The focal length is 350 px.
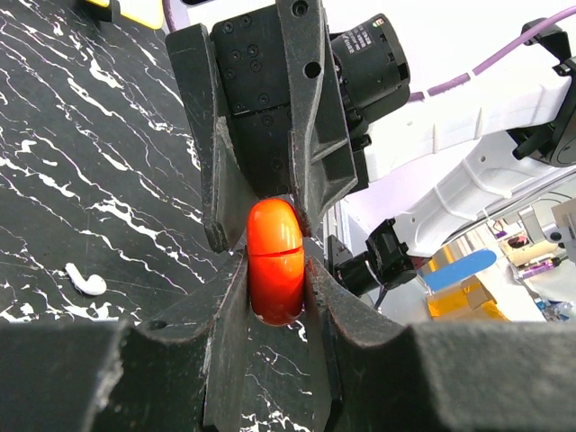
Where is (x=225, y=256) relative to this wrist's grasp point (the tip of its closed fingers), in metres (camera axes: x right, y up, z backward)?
(-0.063, -0.024, -0.258)

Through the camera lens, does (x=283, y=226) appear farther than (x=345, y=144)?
No

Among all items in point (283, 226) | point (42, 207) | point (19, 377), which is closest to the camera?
point (19, 377)

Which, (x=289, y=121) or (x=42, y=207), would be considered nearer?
(x=289, y=121)

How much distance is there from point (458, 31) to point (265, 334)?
2.282ft

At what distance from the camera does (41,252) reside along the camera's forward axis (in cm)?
25.1

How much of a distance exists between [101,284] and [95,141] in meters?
0.156

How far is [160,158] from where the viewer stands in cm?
41.0

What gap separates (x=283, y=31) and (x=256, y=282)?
12.7cm

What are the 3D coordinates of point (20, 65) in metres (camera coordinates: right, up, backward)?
(-0.242, 0.142, -0.323)

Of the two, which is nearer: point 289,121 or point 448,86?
point 289,121

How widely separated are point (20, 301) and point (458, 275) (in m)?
2.727

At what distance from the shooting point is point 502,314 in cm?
85.4

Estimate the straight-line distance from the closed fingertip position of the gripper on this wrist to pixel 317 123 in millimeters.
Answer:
83

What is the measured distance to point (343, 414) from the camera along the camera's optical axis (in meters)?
0.029

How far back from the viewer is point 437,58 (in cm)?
62.8

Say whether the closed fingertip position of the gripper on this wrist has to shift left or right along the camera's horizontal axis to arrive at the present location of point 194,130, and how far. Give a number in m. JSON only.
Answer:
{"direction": "left", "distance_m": 0.040}

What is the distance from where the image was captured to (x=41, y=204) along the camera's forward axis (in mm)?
269

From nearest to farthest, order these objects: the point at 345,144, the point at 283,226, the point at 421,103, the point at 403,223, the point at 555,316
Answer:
the point at 283,226 → the point at 345,144 → the point at 421,103 → the point at 403,223 → the point at 555,316

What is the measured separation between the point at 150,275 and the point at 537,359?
0.315m

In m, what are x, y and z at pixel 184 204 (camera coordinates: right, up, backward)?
(-0.110, 0.015, -0.398)

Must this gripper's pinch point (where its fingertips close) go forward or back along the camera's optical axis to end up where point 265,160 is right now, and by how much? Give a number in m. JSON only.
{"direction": "forward", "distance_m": 0.058}

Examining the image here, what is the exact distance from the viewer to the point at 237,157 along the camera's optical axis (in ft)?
0.626

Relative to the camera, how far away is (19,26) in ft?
1.140

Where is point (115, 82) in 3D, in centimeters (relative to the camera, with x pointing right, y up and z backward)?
(-19.8, 16.2, -41.8)

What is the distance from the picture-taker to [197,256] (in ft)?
1.219

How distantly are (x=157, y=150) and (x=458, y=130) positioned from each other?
0.321 m
